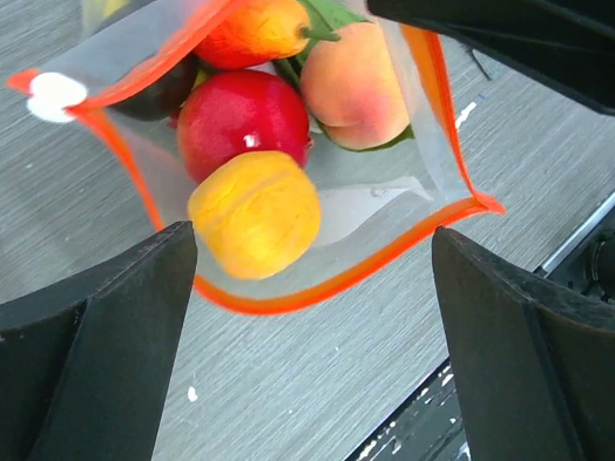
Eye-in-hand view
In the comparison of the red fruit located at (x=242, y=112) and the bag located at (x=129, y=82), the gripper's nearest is the bag.
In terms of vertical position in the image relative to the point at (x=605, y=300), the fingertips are further up.
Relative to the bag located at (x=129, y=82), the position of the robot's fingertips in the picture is lower.
